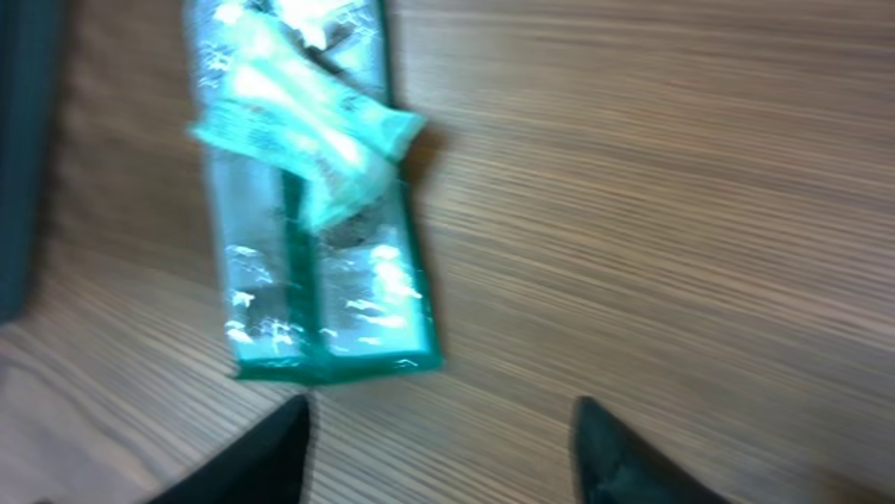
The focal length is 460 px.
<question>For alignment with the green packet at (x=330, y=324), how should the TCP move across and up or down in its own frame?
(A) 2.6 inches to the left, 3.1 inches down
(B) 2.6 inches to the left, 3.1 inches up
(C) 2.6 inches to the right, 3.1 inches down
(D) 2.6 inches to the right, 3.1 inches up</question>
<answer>A</answer>
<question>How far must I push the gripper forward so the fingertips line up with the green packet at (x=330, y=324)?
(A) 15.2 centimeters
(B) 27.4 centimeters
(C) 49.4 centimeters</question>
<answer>A</answer>
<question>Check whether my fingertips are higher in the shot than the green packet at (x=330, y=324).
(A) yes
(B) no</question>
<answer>B</answer>
